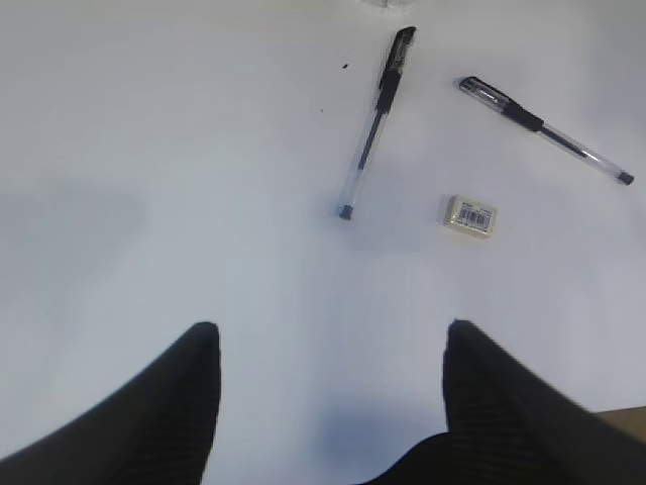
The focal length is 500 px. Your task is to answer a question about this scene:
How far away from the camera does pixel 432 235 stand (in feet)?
1.155

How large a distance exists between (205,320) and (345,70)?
20.0cm

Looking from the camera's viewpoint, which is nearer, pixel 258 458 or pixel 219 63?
pixel 258 458

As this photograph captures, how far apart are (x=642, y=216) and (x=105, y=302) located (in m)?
0.388

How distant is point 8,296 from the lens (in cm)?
30.4

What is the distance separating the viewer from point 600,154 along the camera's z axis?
1.251 feet

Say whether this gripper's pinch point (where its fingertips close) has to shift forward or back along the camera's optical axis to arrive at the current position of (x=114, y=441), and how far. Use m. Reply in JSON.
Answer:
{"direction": "back", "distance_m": 0.049}

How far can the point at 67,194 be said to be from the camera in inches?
12.49

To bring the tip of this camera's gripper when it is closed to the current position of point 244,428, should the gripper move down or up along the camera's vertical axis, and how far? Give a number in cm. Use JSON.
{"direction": "down", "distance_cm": 9.6}

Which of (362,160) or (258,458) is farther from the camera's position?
(362,160)

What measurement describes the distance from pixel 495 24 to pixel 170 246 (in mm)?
290

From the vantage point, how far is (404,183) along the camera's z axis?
13.93 inches

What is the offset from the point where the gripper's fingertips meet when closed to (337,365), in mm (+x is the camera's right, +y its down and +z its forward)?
(7, 60, 209)

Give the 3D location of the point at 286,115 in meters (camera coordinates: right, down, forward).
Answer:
(-0.026, -0.077, 0.347)

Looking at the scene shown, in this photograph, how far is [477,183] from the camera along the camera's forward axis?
36.3cm

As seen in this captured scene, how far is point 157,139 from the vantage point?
0.331m

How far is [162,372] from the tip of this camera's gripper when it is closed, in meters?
0.043

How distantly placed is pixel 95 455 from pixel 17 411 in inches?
11.21

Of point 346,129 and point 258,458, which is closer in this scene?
point 258,458

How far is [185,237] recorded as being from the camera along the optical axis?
0.325 m

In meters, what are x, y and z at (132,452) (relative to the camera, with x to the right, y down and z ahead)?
(-0.027, 0.032, 0.071)

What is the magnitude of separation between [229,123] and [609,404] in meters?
0.333

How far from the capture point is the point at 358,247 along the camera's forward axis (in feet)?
1.124

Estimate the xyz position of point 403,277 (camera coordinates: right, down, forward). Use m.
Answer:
(0.055, 0.035, 0.345)

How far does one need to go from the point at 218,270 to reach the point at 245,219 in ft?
0.124
